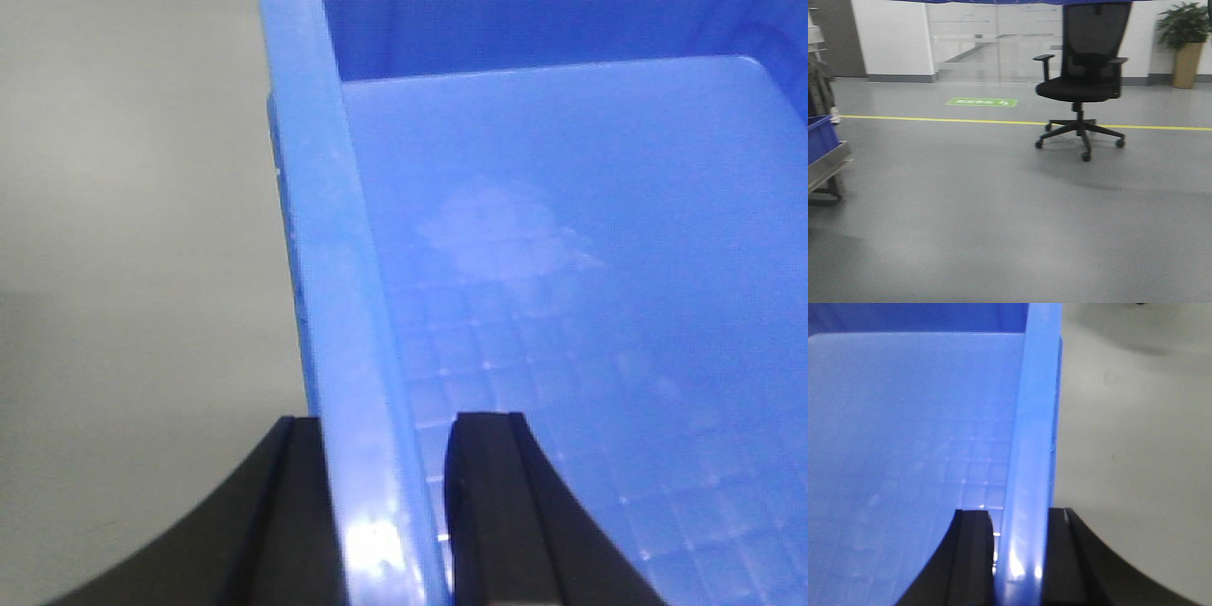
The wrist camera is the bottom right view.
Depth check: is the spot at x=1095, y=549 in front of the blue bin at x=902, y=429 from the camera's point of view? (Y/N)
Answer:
Y
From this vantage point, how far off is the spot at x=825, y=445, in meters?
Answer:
around 0.311 m
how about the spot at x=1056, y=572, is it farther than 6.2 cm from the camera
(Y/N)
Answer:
Y
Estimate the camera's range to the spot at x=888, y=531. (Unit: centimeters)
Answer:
around 26.1 cm
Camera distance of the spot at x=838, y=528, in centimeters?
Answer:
around 27.3 cm
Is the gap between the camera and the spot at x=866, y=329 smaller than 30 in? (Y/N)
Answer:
Y
